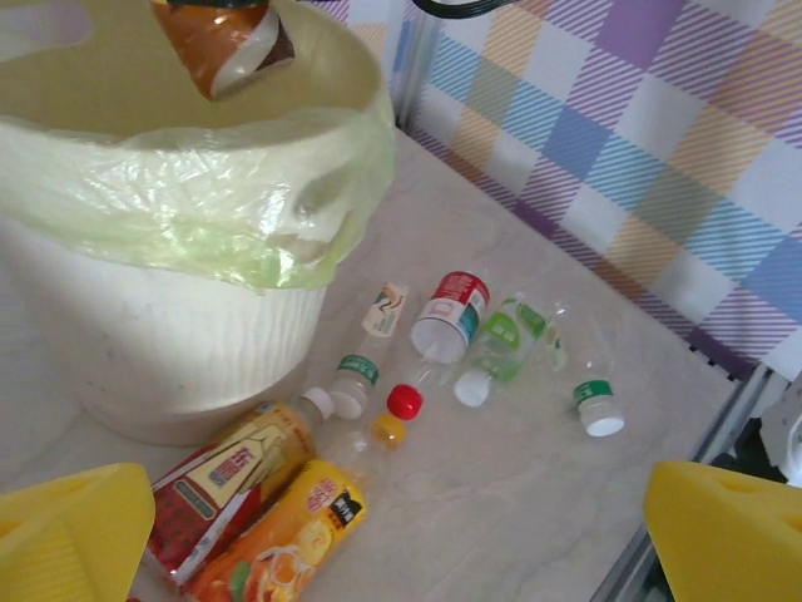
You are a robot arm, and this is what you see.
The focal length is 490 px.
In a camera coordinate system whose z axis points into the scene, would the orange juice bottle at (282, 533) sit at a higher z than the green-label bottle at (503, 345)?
No
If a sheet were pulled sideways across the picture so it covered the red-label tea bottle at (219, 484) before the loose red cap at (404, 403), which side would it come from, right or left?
Left
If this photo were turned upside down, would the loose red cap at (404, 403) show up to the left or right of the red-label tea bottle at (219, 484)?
Left
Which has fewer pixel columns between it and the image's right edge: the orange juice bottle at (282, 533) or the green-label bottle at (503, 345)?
The green-label bottle
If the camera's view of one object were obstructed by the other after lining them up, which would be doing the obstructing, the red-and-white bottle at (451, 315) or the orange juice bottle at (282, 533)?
The orange juice bottle
